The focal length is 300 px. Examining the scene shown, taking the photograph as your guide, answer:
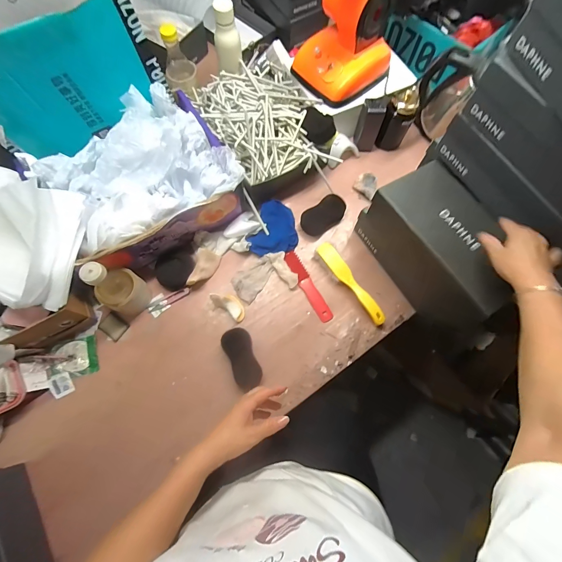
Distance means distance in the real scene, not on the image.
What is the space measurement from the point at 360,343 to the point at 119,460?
54.8cm

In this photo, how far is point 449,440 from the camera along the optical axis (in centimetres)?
116.2

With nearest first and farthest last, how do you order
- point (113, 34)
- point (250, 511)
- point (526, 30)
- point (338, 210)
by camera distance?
point (250, 511), point (526, 30), point (113, 34), point (338, 210)

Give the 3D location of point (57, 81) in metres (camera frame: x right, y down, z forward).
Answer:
(-0.422, -0.377, 0.566)

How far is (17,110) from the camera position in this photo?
57.9 centimetres

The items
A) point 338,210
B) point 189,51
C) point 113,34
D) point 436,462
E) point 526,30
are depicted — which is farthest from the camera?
point 436,462

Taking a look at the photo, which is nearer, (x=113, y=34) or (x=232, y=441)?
(x=232, y=441)

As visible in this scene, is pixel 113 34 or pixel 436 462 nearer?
pixel 113 34

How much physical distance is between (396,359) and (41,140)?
1.36 metres

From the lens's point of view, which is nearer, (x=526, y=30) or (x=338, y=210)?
(x=526, y=30)

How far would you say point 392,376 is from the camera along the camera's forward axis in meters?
1.29

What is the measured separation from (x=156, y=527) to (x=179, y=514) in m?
0.03

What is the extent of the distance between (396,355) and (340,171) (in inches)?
33.29

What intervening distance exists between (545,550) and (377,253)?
0.59 metres

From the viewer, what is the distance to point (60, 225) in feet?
1.83

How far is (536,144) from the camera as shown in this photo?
0.45 m

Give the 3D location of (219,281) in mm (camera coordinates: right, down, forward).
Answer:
(-151, 1, 731)

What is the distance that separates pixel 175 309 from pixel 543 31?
77.8 centimetres

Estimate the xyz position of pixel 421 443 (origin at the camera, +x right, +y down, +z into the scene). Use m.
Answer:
(0.558, 0.644, 1.187)

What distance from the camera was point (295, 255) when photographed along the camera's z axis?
0.73 m

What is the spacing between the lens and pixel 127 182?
638mm

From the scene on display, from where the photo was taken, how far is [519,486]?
236mm

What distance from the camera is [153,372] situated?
65.7 cm
